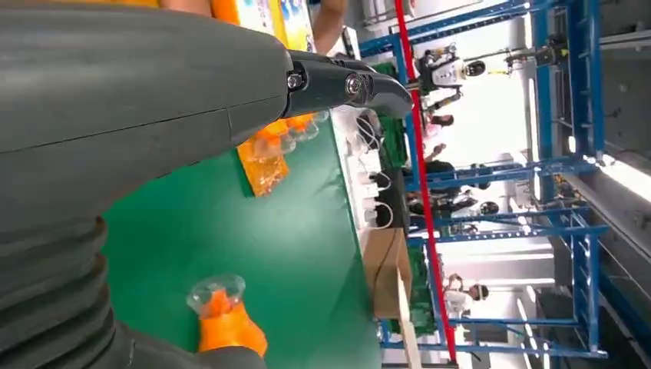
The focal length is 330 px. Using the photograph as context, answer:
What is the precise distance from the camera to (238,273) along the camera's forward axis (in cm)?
43.3

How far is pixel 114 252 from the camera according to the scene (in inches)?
10.96
